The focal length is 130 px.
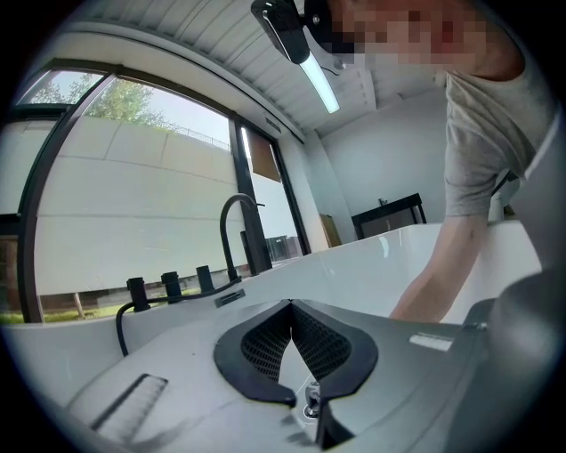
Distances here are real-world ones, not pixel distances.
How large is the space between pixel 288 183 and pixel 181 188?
1.431 m

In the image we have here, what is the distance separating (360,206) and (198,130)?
2394mm

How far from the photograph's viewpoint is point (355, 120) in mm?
2011

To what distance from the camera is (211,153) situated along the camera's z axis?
1.117m

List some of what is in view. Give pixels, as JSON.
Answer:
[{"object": "black faucet", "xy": [225, 226]}]

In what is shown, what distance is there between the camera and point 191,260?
30.10 inches

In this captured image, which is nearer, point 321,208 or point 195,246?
point 195,246

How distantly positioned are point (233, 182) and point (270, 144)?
1221 mm

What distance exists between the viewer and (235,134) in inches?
53.94

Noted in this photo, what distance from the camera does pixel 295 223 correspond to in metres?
1.788

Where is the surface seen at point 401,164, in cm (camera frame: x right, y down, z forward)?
(189.1, -100.8, 161.5)

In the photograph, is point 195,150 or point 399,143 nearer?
point 195,150

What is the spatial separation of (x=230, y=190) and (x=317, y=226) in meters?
1.126

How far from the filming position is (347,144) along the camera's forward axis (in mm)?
2124

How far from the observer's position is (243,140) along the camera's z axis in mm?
1484

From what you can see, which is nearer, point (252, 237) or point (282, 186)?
point (252, 237)

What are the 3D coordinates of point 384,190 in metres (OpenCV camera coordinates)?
(1.595, -0.570, 1.798)

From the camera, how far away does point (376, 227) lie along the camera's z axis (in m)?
1.708
